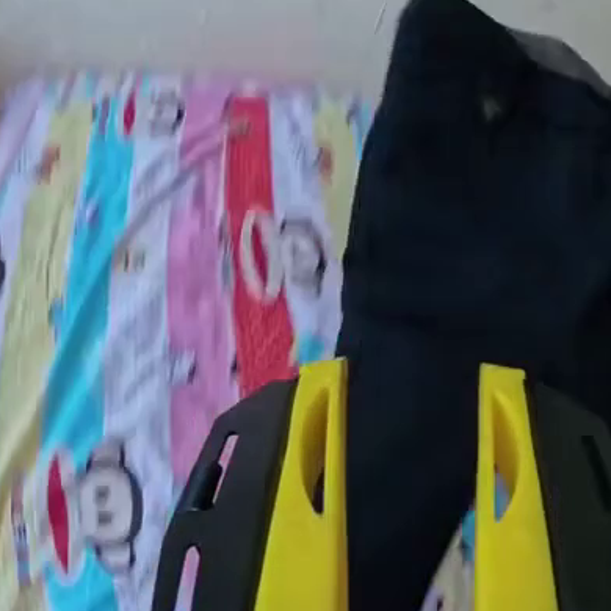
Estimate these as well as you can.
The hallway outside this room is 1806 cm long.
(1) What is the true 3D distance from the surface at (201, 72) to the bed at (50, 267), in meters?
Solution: The distance is about 0.585 metres.
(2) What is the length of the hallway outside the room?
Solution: The hallway is 1806 cm long.
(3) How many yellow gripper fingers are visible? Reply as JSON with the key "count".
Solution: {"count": 2}
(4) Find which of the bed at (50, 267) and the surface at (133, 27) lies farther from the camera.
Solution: The surface at (133, 27) is further away.
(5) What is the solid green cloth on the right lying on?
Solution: The cloth on the right is black or very dark, not green, and it lies on a colorful striped fabric.
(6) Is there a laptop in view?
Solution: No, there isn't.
